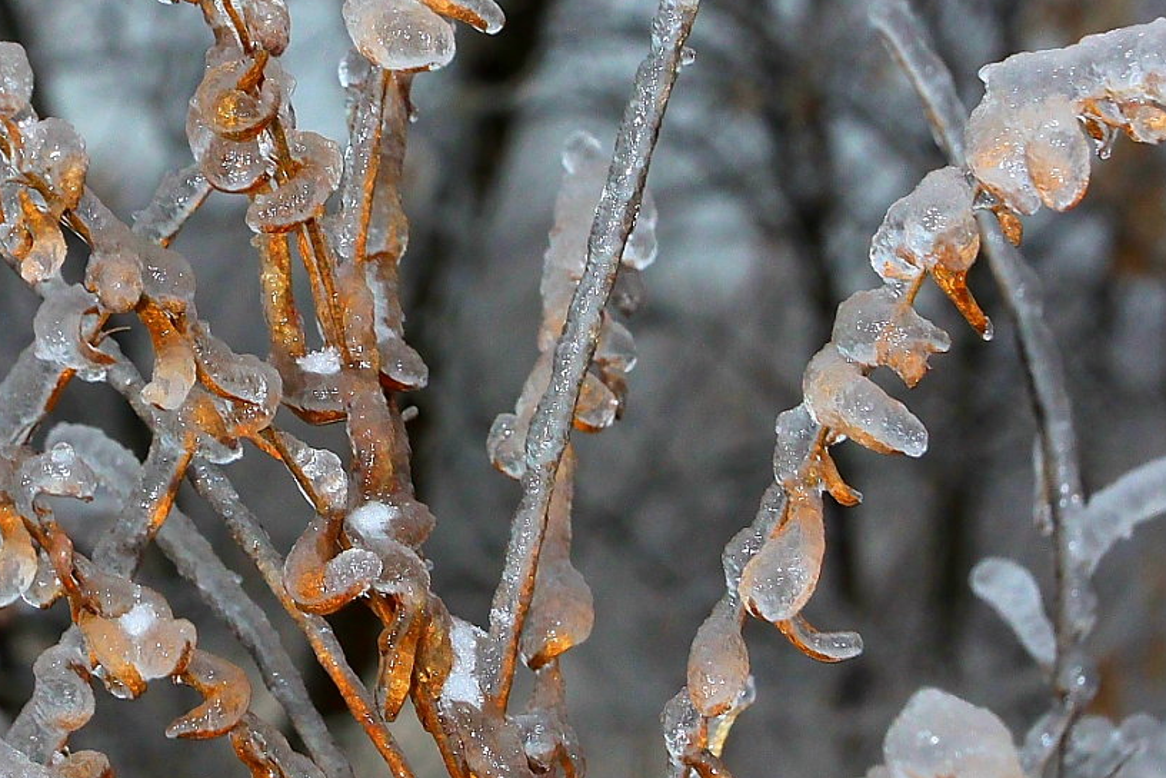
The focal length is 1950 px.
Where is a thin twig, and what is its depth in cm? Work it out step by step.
Position in the image: (1029, 353)
Edge pixels: (899, 0), (1056, 775)
Size in the image = sqrt((1056 - 899)^2 + (775 - 0)^2) = 791 px
True size: about 10.1 cm
Depth = focal length * true size / size in the image = 1950 * 10.1 / 791 = 24.9 cm
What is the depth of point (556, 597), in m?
0.21
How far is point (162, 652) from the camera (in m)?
0.18
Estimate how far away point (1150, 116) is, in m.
0.17
